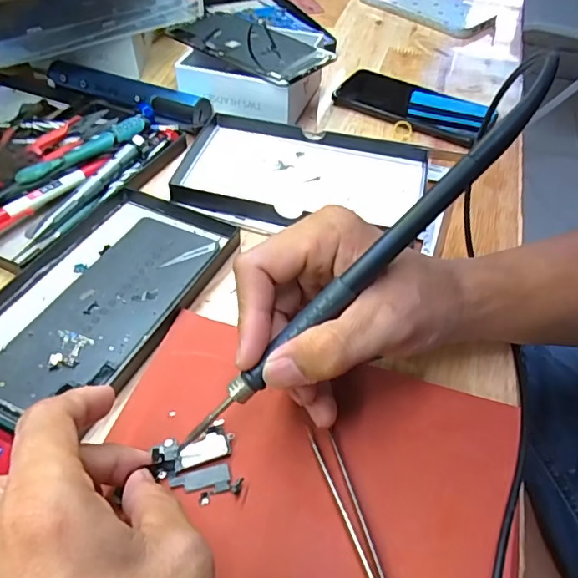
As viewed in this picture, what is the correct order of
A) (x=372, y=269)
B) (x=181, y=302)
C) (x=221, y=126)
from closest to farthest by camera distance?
1. (x=372, y=269)
2. (x=181, y=302)
3. (x=221, y=126)

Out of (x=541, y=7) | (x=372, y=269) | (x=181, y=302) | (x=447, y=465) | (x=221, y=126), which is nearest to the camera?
(x=372, y=269)

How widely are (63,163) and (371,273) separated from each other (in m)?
0.257

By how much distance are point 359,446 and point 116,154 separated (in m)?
0.268

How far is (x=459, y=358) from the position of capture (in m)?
0.298

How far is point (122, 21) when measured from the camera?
1.500 ft

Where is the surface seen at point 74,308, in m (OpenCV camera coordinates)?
(-0.128, 0.012, 0.309)

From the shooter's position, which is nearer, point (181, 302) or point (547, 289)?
point (547, 289)

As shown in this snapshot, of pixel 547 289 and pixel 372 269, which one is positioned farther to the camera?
pixel 547 289

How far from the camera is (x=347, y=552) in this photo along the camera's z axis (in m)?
0.224

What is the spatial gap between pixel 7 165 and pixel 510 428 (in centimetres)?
36.2

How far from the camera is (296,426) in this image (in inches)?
10.22

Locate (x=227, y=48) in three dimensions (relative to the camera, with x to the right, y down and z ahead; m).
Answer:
(-0.052, -0.202, 0.436)

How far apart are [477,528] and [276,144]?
1.026 feet

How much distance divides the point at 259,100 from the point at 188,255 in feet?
0.526

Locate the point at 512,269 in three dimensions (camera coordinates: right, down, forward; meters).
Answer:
(0.116, -0.010, 0.270)

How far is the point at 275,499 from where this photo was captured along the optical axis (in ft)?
0.782

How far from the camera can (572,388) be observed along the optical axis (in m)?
0.438

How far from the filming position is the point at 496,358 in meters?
0.300

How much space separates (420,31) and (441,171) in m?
0.266

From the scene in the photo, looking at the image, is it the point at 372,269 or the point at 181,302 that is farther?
the point at 181,302

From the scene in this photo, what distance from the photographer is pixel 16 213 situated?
345 mm

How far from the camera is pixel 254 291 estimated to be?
227 millimetres
